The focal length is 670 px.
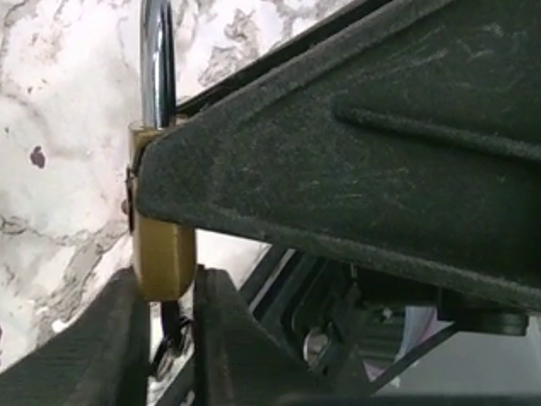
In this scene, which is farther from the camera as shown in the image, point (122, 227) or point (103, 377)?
point (122, 227)

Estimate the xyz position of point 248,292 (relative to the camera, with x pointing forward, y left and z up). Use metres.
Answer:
(0.408, 0.014, -0.054)

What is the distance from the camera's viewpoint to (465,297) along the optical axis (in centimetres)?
41.2

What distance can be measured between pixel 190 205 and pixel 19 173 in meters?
0.194

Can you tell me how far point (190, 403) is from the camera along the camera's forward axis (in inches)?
14.37

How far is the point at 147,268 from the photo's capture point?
4.69 inches

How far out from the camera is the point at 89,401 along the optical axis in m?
0.074

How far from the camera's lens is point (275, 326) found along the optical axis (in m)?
0.424

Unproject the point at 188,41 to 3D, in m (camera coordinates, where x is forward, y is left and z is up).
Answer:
(0.374, 0.047, 0.091)

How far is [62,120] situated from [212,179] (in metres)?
0.211

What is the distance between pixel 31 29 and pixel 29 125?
0.043 m

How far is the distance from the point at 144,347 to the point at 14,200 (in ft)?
0.567

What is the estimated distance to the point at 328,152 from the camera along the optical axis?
113mm

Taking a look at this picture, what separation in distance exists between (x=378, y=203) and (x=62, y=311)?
218 millimetres

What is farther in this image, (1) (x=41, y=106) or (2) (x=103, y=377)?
(1) (x=41, y=106)

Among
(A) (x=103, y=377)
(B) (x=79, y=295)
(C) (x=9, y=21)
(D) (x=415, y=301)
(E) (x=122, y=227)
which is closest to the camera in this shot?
(A) (x=103, y=377)

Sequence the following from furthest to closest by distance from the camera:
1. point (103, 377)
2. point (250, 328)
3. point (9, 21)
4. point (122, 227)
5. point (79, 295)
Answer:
1. point (122, 227)
2. point (79, 295)
3. point (9, 21)
4. point (250, 328)
5. point (103, 377)

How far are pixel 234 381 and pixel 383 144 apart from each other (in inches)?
1.96

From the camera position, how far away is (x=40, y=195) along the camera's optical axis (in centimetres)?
28.8

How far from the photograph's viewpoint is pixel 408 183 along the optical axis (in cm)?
11.5

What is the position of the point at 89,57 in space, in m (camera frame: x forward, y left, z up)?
(0.315, 0.087, 0.070)

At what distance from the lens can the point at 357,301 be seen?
493 mm

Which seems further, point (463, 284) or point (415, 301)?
point (415, 301)
